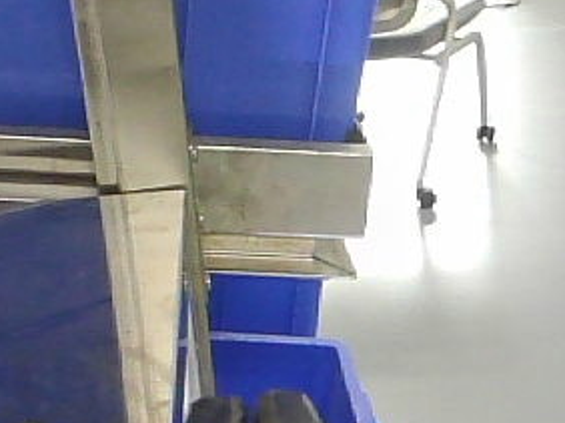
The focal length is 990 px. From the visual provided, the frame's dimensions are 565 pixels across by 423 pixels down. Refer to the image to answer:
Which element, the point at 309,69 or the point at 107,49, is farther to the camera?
the point at 309,69

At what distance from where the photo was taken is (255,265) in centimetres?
84.3

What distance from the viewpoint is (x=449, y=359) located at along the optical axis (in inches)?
100.67

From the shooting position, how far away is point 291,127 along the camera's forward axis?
805 millimetres

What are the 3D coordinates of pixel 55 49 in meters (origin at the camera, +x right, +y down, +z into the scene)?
(-0.166, -0.119, 0.721)

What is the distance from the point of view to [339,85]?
2.634ft

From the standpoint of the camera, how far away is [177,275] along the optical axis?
55.5 centimetres

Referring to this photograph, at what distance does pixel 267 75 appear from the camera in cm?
78.6

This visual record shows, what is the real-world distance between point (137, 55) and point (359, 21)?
213mm

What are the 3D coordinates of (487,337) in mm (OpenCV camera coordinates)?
(543, 335, 2641)

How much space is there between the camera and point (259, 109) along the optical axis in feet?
2.613

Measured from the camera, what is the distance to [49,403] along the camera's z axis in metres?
0.439

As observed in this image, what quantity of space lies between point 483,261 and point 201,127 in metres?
2.335

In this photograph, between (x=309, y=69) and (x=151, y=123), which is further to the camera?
(x=309, y=69)

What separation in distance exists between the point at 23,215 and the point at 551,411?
76.49 inches

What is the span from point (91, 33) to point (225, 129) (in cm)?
19.2

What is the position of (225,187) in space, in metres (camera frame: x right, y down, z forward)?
(-0.045, -0.019, 0.779)

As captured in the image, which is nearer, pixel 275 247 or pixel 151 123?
pixel 151 123

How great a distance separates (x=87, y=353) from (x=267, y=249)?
377mm

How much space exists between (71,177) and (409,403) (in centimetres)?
176.5

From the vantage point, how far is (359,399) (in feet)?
4.455
